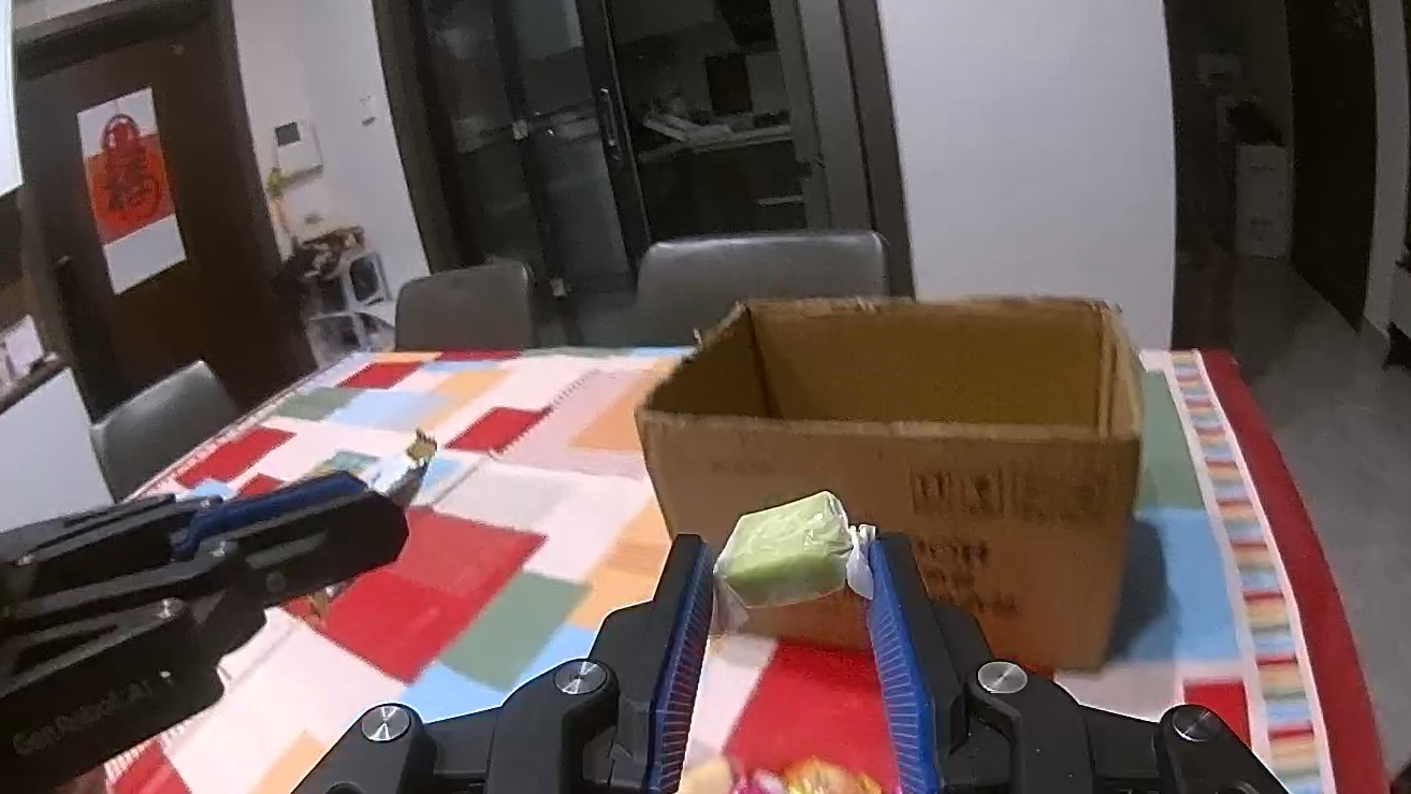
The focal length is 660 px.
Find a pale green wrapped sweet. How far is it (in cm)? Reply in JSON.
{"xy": [785, 561], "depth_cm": 11.6}
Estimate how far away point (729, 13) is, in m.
3.38
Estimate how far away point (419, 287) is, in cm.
105.4
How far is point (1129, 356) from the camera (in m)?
0.28
